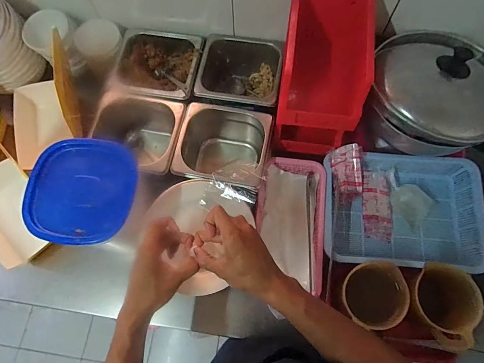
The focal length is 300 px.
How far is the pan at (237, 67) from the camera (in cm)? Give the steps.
Edge pixels: (200, 64), (280, 75)
True span ≈ 17.7 cm
Apparent span = √((280 − 200)² + (75 − 64)²) = 81 px
Depth = focal length × true span ÷ apparent span = 300 × 17.7 ÷ 81 = 65.6 cm
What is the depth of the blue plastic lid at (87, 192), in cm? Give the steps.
Edge pixels: (24, 190), (137, 190)
True span ≈ 17.3 cm
Apparent span = 137 − 24 = 113 px
Depth = focal length × true span ÷ apparent span = 300 × 17.3 ÷ 113 = 45.9 cm
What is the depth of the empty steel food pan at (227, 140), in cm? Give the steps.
Edge pixels: (177, 140), (269, 140)
True span ≈ 19.0 cm
Apparent span = 269 − 177 = 92 px
Depth = focal length × true span ÷ apparent span = 300 × 19.0 ÷ 92 = 62.0 cm
